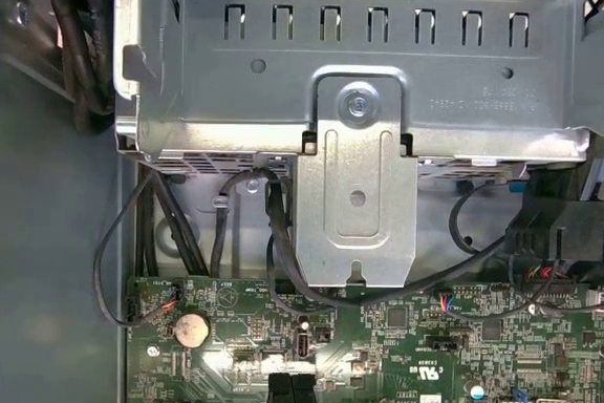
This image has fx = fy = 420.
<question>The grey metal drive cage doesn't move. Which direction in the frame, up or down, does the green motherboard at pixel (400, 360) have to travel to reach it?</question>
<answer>up</answer>
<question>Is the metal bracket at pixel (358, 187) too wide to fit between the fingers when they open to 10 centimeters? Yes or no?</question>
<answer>no</answer>
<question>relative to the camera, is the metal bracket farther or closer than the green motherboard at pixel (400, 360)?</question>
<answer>closer</answer>
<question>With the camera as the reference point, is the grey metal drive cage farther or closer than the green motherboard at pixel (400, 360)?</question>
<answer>closer</answer>
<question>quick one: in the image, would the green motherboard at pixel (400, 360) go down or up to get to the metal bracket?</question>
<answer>up</answer>
